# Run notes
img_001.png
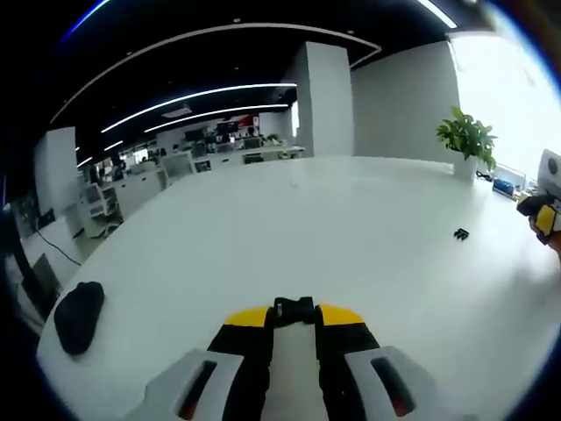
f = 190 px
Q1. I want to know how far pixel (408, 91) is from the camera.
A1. approx. 187cm

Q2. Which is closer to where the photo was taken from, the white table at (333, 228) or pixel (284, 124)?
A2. the white table at (333, 228)

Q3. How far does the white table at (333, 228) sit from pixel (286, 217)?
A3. approx. 8cm

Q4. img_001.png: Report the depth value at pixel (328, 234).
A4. approx. 23cm

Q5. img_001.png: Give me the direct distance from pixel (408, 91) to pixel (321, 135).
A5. approx. 163cm

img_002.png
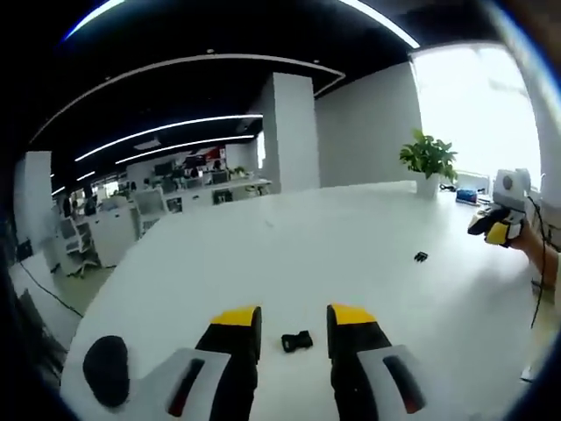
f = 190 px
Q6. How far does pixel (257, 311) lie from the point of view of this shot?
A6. approx. 10cm

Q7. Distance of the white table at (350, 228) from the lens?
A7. approx. 46cm

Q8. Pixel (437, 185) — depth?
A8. approx. 76cm

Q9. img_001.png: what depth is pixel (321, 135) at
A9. approx. 259cm

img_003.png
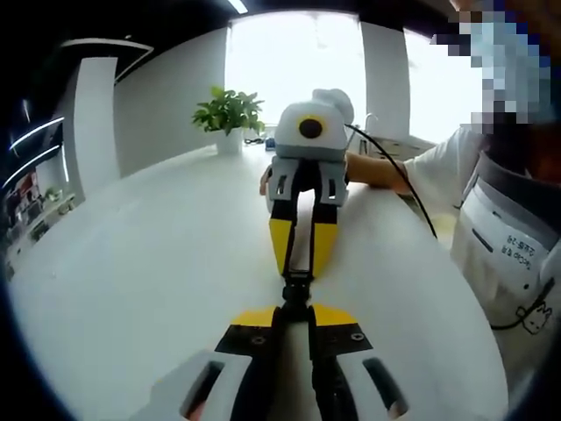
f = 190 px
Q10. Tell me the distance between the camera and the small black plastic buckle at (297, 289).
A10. approx. 13cm

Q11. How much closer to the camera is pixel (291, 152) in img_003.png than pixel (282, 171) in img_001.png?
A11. 44cm

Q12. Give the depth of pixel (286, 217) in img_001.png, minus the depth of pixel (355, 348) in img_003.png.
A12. 22cm

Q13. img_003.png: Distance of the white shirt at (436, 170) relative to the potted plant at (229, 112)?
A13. approx. 83cm

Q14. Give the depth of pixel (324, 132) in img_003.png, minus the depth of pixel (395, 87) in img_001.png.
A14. -188cm

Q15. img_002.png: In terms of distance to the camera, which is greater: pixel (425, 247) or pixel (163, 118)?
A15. pixel (163, 118)

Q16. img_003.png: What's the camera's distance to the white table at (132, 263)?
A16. approx. 17cm

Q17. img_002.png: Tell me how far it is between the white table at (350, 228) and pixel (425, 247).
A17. approx. 20cm

